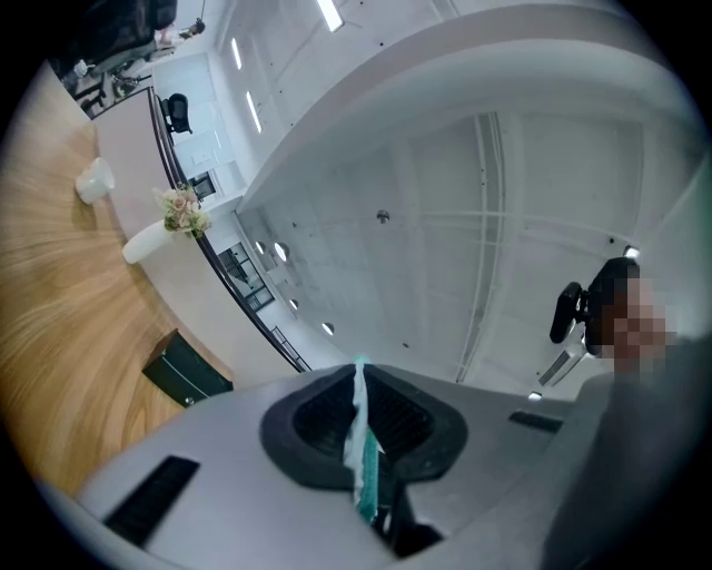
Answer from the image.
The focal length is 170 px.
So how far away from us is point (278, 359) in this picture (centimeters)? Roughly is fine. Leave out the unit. 80
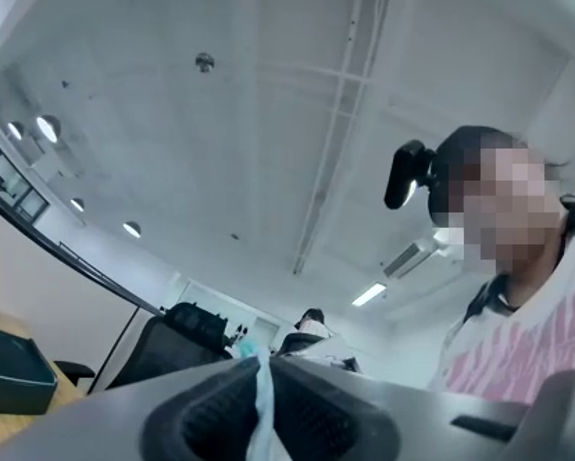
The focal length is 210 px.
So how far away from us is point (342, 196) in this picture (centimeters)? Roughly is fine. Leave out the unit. 293
